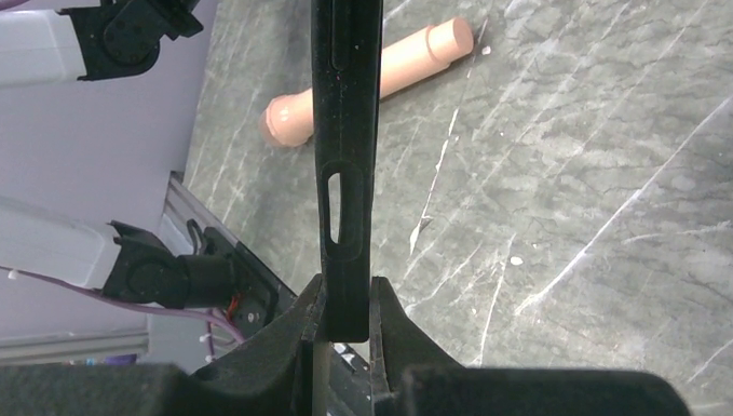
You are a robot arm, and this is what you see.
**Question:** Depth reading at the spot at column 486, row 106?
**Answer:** 12.4 in or so.

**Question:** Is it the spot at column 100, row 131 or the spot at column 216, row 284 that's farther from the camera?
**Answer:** The spot at column 100, row 131 is the farther one.

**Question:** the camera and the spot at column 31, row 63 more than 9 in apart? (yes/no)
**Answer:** Yes

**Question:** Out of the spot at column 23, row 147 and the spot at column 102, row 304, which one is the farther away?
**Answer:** The farther one is the spot at column 102, row 304.

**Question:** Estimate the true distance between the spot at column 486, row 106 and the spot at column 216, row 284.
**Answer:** Estimated: 14.3 in.

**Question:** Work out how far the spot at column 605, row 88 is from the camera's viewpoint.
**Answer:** The camera is 10.1 in from the spot at column 605, row 88.

